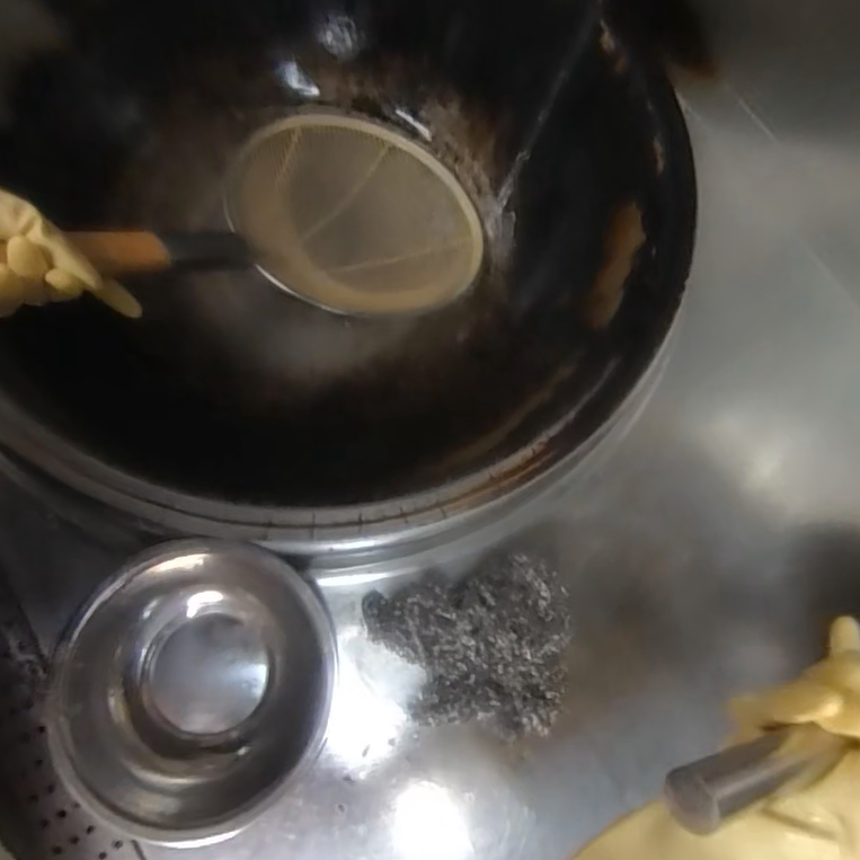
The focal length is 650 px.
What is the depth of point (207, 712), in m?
0.440
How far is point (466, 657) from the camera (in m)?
0.484
